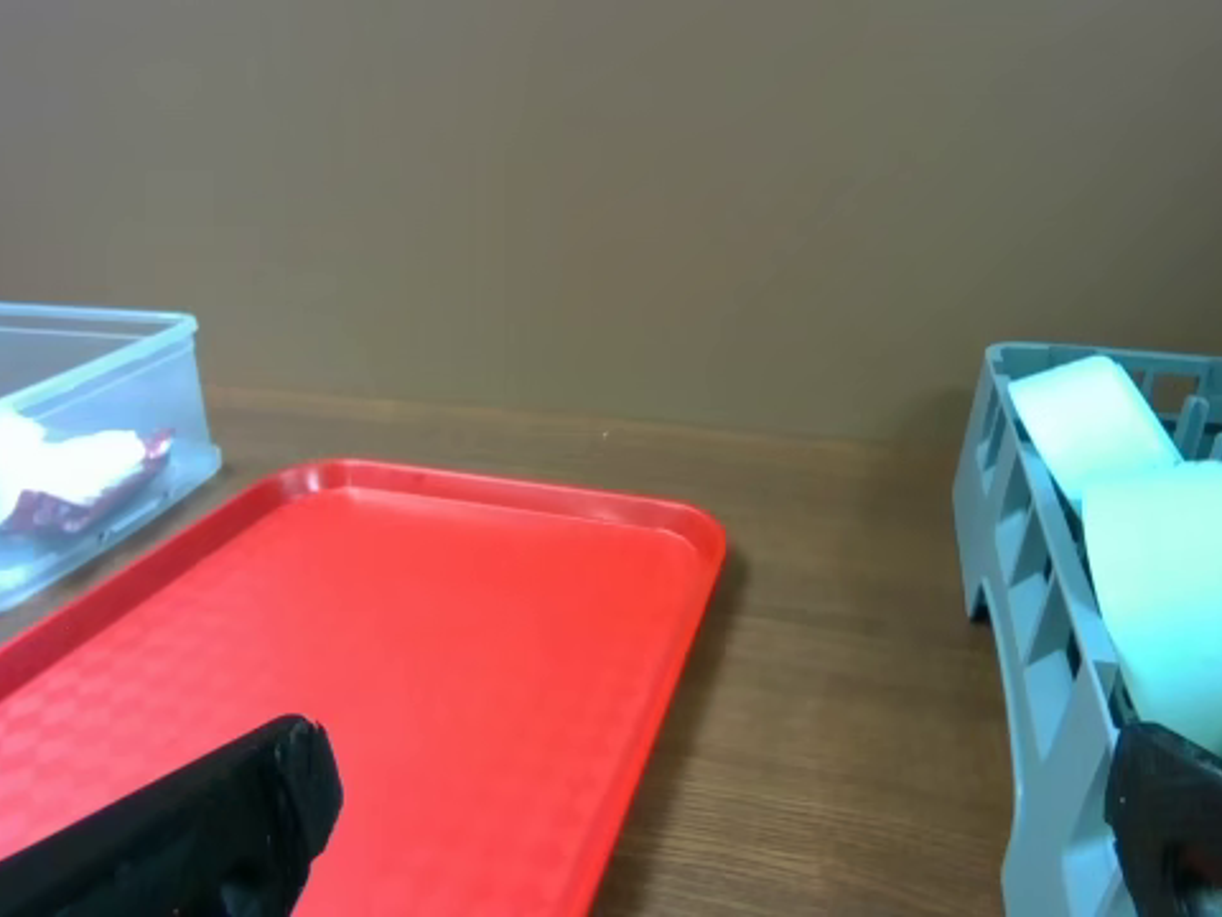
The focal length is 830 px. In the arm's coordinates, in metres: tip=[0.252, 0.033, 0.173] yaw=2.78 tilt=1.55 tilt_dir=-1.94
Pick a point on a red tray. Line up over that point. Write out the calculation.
Red tray: pixel (456, 612)
Where the gripper would land: below the image
Error right in the image ≈ -0.129 m
Error up in the image ≈ 0.273 m
Image right, in the arm's axes = (cos(yaw), sin(yaw)) = (cos(2.78), sin(2.78)) = (-0.935, 0.354)
Image up, in the arm's axes = (-sin(yaw), cos(yaw)) = (-0.354, -0.935)
Move = error right · image right + error up · image up = -0.129 · (-0.935, 0.354) + 0.273 · (-0.354, -0.935) = (0.024, -0.301) m
Goal = tip + move = (0.252, 0.033) + (0.024, -0.301) = (0.276, -0.268) m
Distance to move = √(0.024² + (-0.301)²) = 0.302 m
Already lined up (within 0.02 m)? 0.302 ≥ 0.02, so no
